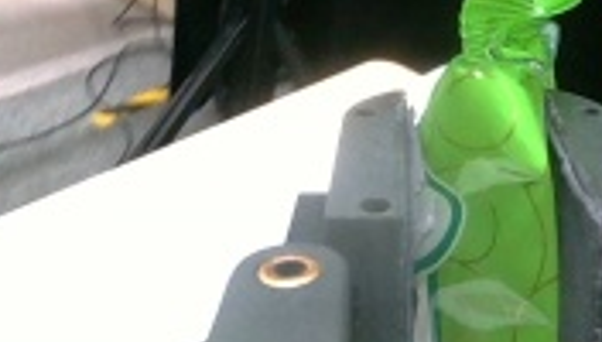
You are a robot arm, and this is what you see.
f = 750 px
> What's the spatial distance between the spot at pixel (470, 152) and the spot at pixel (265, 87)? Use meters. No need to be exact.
1.59 m.
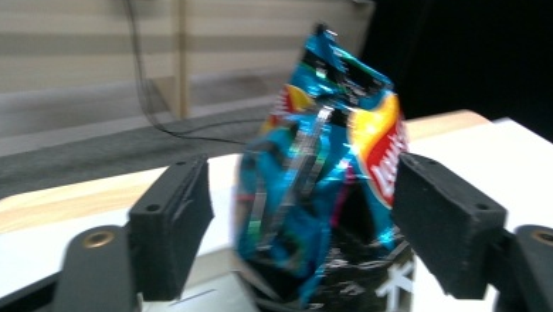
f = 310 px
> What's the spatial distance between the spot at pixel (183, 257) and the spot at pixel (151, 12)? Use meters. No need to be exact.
1.28 m.
